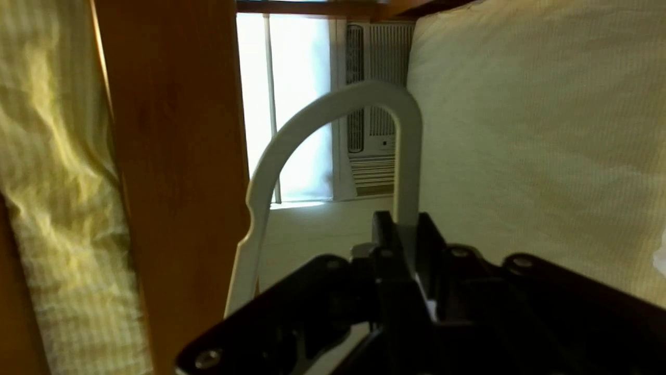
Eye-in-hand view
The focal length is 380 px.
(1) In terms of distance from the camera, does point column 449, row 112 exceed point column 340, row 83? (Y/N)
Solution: N
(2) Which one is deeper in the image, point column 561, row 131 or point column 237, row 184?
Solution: Point column 561, row 131
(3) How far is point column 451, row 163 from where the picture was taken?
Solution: 112.8 cm
